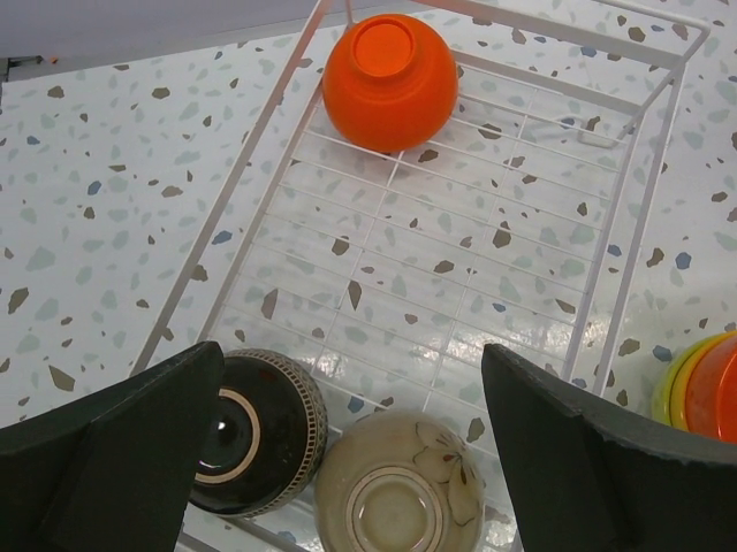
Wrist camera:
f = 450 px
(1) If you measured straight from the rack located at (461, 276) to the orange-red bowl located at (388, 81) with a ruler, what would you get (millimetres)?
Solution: ~165 mm
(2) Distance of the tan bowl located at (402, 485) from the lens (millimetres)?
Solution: ~246 mm
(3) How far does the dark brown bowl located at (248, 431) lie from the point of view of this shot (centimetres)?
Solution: ~25.7 cm
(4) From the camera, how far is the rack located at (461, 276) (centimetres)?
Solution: ~38.0 cm
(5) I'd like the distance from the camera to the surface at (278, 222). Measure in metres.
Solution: ~0.407 m
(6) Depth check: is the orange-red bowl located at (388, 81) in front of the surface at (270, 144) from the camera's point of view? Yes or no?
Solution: Yes
